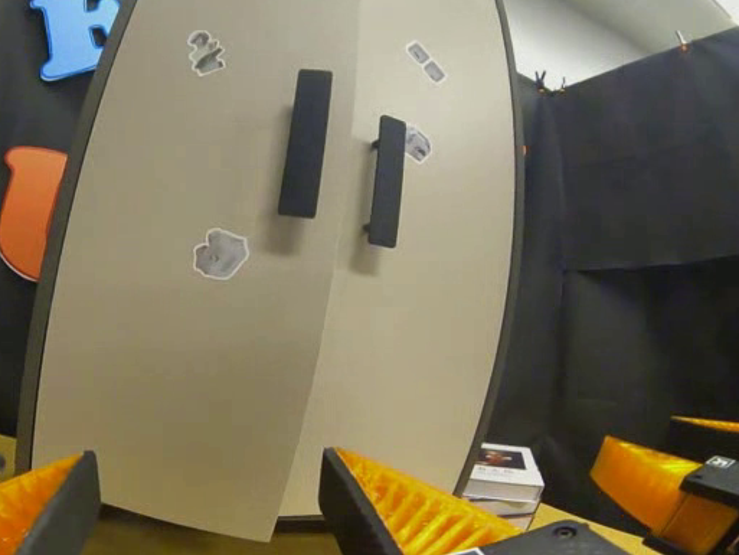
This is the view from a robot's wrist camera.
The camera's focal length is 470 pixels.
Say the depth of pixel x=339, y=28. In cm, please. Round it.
37 cm
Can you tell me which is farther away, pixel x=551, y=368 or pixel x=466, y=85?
pixel x=551, y=368
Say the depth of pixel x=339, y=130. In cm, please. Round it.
36 cm
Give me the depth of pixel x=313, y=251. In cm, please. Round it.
35 cm
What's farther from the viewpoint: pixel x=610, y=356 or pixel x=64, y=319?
pixel x=610, y=356
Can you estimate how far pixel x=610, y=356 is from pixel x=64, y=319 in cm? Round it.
133 cm
